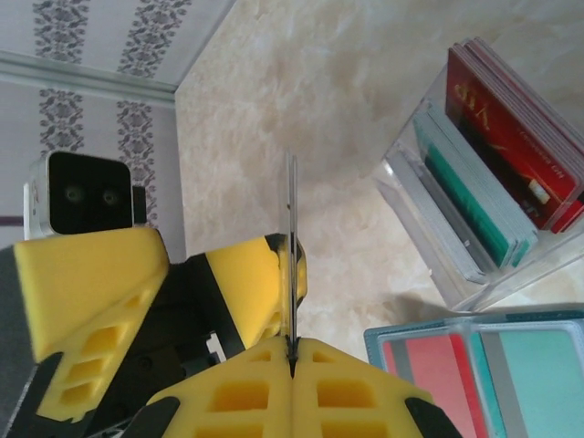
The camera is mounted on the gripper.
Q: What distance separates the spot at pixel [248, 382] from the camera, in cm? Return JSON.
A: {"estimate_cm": 7.0}
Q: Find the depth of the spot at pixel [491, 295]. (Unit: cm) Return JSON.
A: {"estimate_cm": 22.7}
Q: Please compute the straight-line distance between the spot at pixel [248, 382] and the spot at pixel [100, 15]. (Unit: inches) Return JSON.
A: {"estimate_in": 27.0}
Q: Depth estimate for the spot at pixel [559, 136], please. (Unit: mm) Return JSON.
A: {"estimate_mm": 134}
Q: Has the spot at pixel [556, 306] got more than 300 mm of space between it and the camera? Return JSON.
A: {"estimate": false}
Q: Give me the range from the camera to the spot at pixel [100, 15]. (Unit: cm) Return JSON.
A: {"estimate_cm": 56.8}
